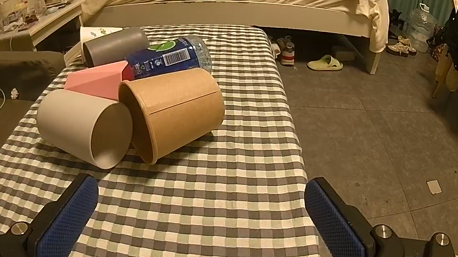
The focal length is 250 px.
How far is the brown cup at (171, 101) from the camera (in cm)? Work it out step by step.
Physical size ≈ 7.0 cm
Endpoints: (163, 74), (184, 145)
Size in pixels = √((184 − 163)² + (145 − 74)²) = 74 px
Depth = focal length × physical size ÷ size in pixels = 250 × 7.0 ÷ 74 = 23.6 cm
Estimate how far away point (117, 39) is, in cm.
36.9
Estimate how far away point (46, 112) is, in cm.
23.2
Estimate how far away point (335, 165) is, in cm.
82.9
